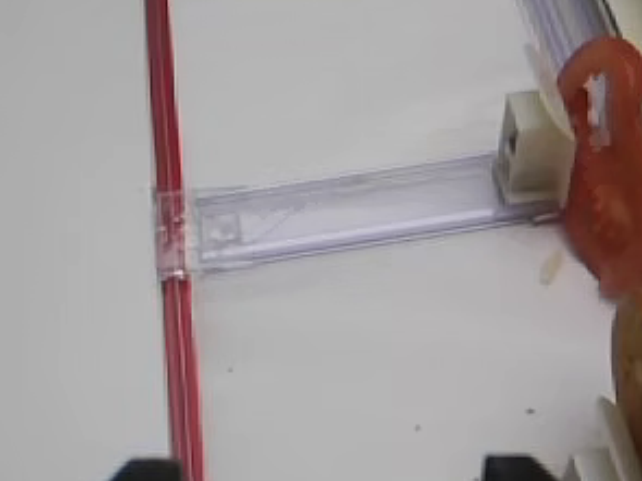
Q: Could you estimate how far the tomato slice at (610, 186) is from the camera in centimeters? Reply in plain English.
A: The tomato slice at (610, 186) has a depth from the camera of 37.8 centimetres.
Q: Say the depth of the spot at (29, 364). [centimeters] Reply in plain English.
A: The camera is separated from the spot at (29, 364) by 37.9 centimetres.
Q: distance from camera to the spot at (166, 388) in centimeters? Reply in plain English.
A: The depth of the spot at (166, 388) is 36.9 centimetres.
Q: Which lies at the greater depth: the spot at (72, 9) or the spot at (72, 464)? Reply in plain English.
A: Between the spot at (72, 464) and the spot at (72, 9), the one that lies farther from the camera is the spot at (72, 9).
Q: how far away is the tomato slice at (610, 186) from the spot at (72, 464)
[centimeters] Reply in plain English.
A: Between the spot at (72, 464) and the tomato slice at (610, 186), the distance is 20.9 centimetres.
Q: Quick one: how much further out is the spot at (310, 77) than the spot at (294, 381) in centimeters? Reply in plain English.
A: From the viewpoint, the spot at (310, 77) is farther than the spot at (294, 381) by approximately 8.4 centimetres.
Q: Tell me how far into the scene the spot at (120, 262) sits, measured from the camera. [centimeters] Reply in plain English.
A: In this image, the depth of the spot at (120, 262) is roughly 40.2 centimetres.
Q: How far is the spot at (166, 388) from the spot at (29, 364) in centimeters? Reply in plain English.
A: The estimated distance from the spot at (29, 364) to the spot at (166, 388) is 5.2 centimetres.
